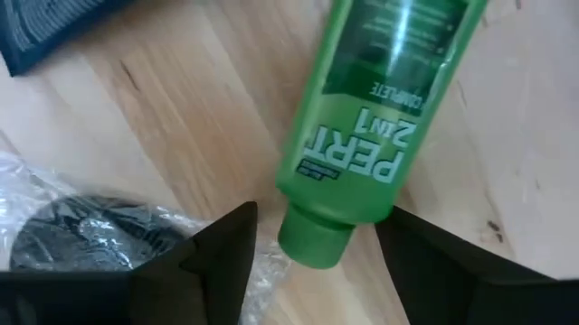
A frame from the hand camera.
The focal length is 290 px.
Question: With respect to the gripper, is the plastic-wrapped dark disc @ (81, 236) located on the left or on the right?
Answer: Left

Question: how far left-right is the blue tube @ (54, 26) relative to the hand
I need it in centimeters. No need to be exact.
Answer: 8 centimeters to the left

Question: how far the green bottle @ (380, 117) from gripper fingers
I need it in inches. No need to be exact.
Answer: 2 inches

